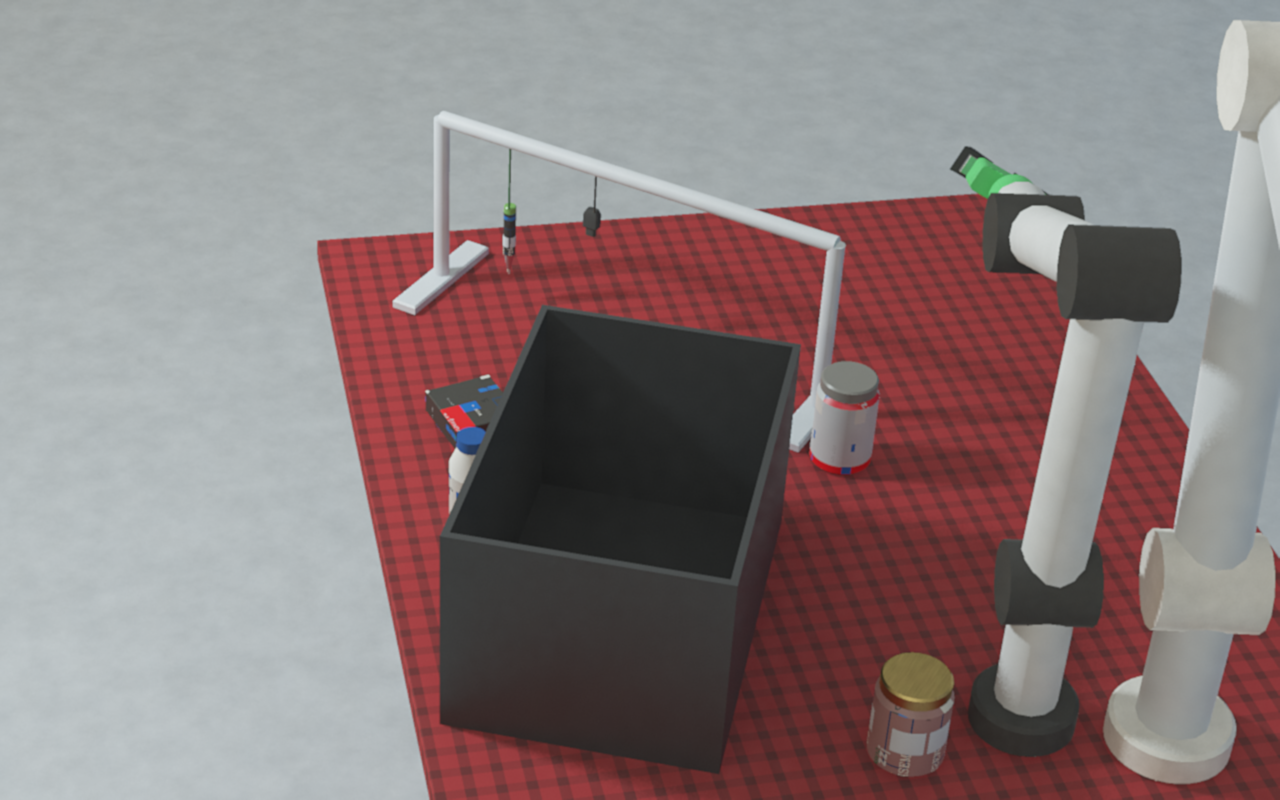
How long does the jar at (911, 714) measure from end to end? 0.11 m
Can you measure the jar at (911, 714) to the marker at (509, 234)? 0.85 m
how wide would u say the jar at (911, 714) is 0.07 m
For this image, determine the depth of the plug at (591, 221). 2.57 m
